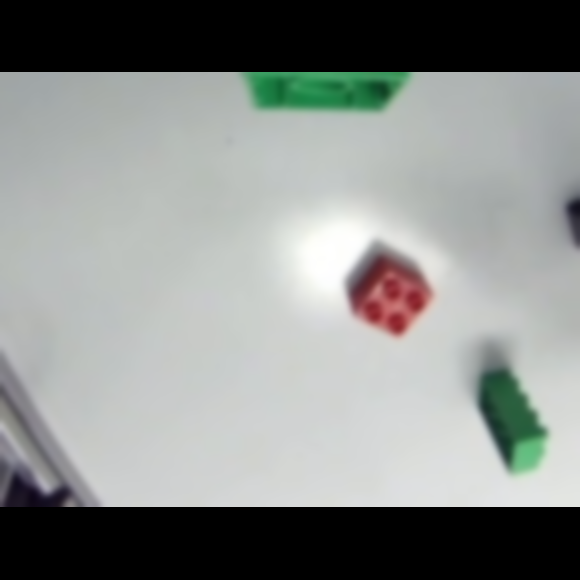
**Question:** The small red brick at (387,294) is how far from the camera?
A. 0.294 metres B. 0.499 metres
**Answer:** A. 0.294 metres

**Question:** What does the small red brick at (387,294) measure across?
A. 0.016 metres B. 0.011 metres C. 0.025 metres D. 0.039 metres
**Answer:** D. 0.039 metres

